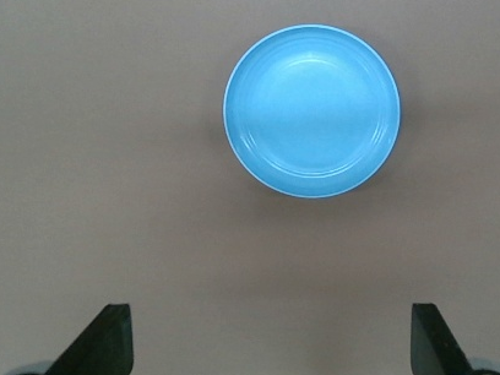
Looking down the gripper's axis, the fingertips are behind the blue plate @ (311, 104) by 38.9 centimeters.
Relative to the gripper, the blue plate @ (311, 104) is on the right.
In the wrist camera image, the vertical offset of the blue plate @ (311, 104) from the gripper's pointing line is 6.2 centimeters up.
